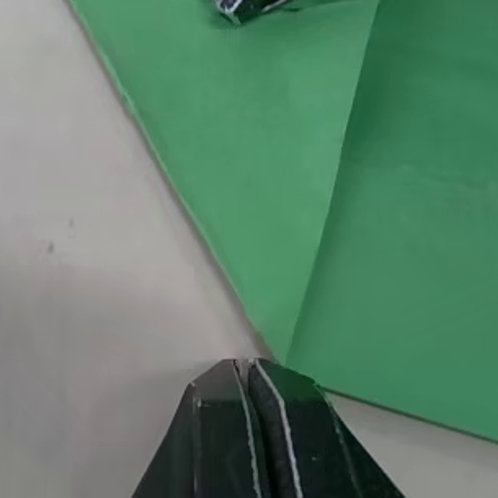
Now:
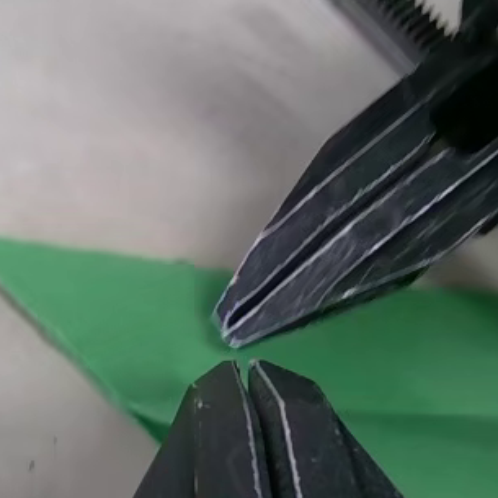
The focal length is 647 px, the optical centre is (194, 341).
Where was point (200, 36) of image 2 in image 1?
out of view
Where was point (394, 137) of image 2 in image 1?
out of view
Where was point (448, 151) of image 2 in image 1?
out of view
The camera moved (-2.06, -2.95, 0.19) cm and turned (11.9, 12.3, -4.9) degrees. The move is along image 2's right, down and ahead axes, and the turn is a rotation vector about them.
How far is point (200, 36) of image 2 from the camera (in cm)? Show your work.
In image 1: out of view, so can't triangulate
Estimated depth ≈ 17.4 cm
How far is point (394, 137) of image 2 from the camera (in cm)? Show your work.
In image 1: out of view, so can't triangulate
Estimated depth ≈ 11.4 cm
